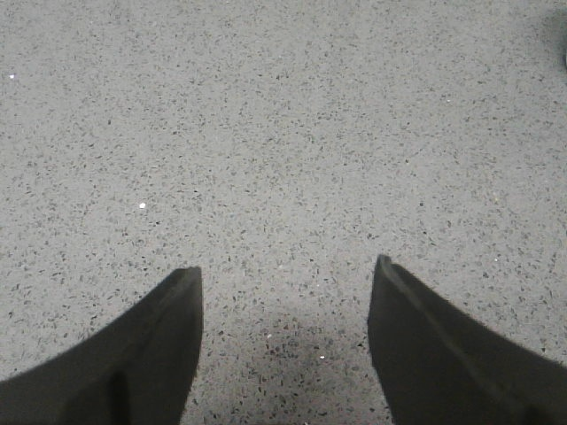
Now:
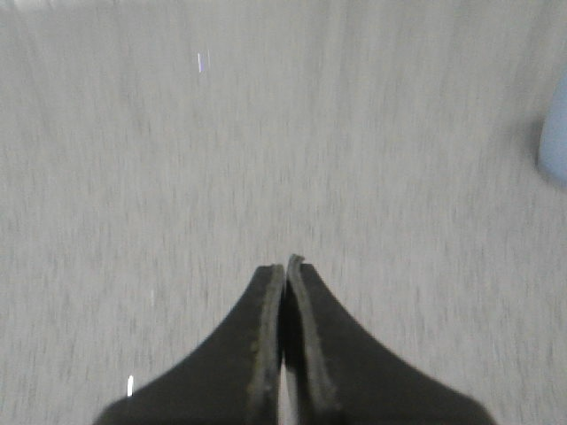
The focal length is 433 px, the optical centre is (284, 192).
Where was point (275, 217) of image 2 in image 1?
[272, 123]
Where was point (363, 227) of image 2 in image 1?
[367, 134]
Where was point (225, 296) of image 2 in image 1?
[218, 206]
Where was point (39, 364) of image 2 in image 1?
[29, 273]
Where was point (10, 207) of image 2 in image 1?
out of view
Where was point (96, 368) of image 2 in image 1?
[87, 277]
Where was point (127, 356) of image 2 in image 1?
[118, 265]
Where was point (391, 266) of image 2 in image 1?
[394, 175]
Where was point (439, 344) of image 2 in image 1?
[441, 255]
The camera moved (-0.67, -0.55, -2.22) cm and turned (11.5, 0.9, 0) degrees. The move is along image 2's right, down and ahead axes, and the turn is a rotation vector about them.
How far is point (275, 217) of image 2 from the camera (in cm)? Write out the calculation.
Match in image 1: (272, 123)
Lens distortion: small
With the camera's turn undone = (272, 123) rotated by (-11.5, -0.9, 0) degrees = (265, 210)
Disparity in x = 265 − 275 = -10 px
Pixels from centre = 265 − 284 = -19 px
Depth = (focal length × move right − pixels from centre × move ahead) ÷ disparity = (433 × (-0.67) − (-19) × (-2.22)) ÷ (-10) = (-290.11 − 42.18) ÷ (-10) = -332.29 ÷ (-10) = 33.2 cm
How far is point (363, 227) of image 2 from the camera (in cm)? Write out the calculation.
Match in image 1: (367, 134)
Lens distortion: small
With the camera's turn undone = (367, 134) rotated by (-11.5, -0.9, 0) degrees = (359, 221)
Disparity in y = 221 − 227 = -6 px, too small to triangulate
Estimated depth ≈ 33.2 cm
